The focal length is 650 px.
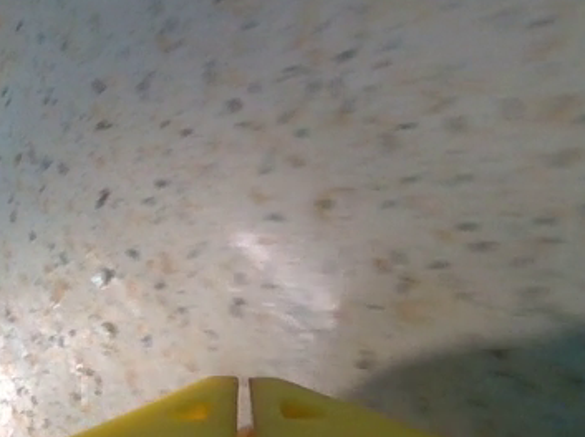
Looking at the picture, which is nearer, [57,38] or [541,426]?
[541,426]

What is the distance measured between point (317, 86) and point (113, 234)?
52 mm

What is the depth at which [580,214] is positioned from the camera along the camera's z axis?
88 millimetres

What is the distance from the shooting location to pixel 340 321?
0.106m

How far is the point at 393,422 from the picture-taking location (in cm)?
7.8

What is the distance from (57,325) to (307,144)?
0.235 ft

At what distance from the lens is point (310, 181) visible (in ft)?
0.344

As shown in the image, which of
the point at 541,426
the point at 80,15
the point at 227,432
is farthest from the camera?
the point at 80,15

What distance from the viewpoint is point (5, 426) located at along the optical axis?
0.495ft

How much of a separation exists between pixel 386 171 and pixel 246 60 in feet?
0.099

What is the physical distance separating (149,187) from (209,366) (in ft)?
0.114

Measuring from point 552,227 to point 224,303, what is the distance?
0.055m

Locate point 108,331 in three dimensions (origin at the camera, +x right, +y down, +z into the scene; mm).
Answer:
(-37, 23, 131)

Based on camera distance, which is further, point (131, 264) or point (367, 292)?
point (131, 264)

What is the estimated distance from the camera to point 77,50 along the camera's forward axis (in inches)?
4.85

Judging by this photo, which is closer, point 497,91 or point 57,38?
point 497,91

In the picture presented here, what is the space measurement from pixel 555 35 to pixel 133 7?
0.235 feet

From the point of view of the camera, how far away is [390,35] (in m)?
0.095

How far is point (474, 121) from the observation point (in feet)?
0.302

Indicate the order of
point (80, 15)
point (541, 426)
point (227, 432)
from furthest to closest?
1. point (80, 15)
2. point (541, 426)
3. point (227, 432)

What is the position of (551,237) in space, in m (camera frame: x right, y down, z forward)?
(0.034, 0.002, 0.090)

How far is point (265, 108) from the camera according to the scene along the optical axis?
106 millimetres

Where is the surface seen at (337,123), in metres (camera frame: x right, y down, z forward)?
(0.007, -0.015, 0.101)
